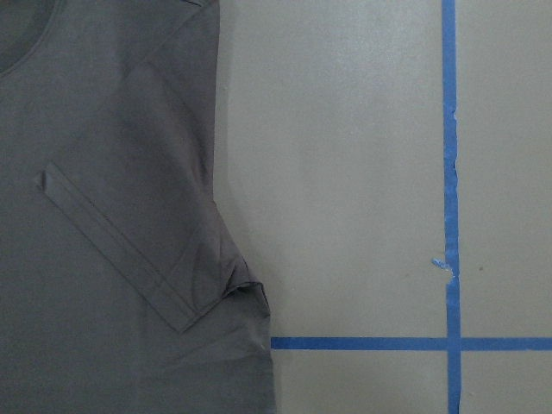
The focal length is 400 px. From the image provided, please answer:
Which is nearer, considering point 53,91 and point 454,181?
point 454,181

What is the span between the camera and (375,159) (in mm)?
310

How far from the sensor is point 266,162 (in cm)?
31.7

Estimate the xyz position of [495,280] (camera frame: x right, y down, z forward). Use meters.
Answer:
(0.164, 0.057, 0.300)

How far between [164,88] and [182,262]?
142 mm

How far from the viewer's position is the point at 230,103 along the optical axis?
1.055 ft

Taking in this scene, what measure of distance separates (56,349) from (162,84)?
233mm

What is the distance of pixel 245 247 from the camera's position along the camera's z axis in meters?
0.317

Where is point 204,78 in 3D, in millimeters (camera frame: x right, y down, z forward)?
(-59, -103, 323)

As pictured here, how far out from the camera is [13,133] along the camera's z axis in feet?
1.097

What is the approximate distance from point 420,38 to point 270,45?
0.118 metres

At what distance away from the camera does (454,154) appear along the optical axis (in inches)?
12.01

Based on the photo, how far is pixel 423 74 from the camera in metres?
0.310

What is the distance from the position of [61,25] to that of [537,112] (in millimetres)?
389

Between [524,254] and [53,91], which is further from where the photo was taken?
[53,91]

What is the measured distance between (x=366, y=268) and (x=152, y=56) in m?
0.243

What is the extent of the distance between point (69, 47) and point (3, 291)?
0.211 m

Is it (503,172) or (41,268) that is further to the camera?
(41,268)

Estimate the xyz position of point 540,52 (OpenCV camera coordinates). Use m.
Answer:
(0.201, -0.117, 0.302)

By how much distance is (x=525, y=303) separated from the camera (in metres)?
0.298

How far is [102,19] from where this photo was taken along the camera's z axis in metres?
0.333
